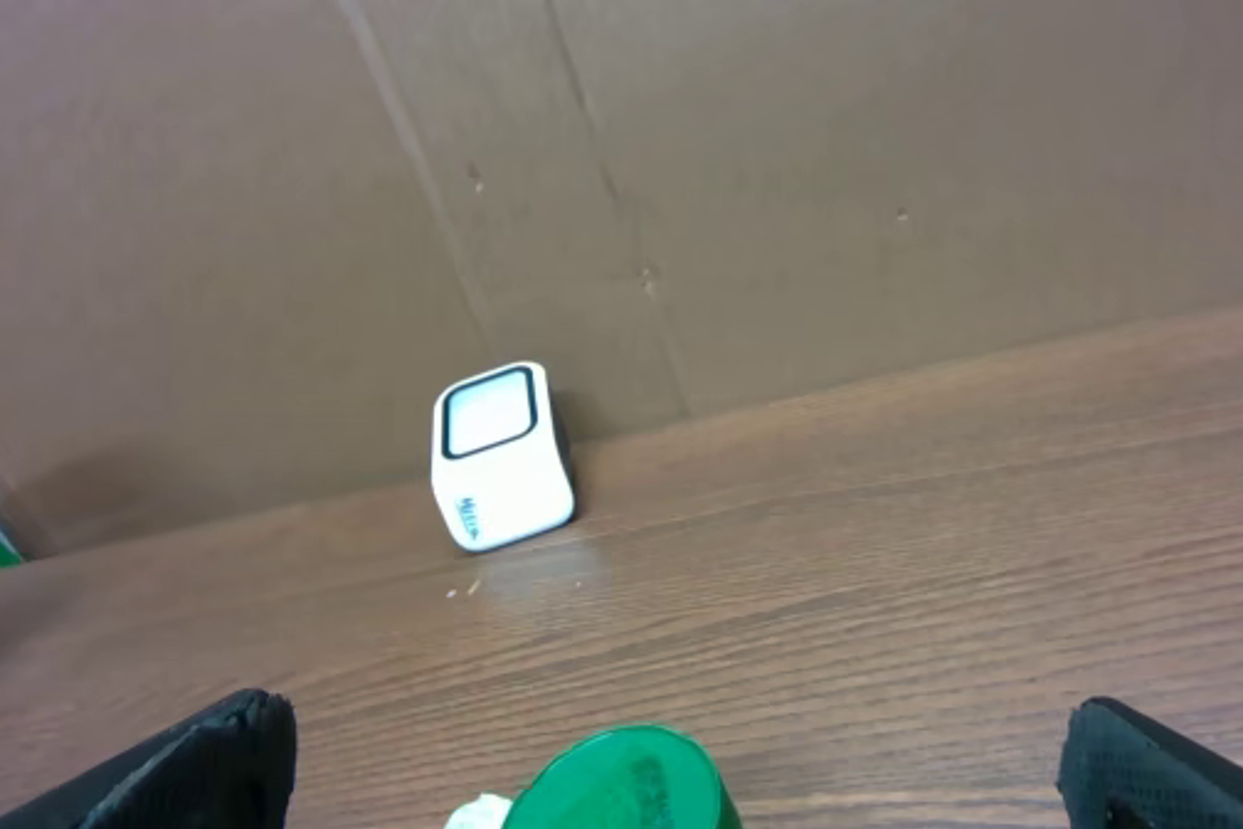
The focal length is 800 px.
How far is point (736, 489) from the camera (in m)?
0.532
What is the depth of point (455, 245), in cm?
62.8
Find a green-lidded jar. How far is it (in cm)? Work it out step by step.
Pixel: (622, 822)
Endpoints: (514, 806), (733, 806)
Span in pixels = 733 - 514 = 219 px
Actual span ~ 6.5 cm
Distance = focal length * actual span / span in pixels = 800 * 6.5 / 219 = 23.7 cm
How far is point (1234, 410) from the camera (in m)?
0.440
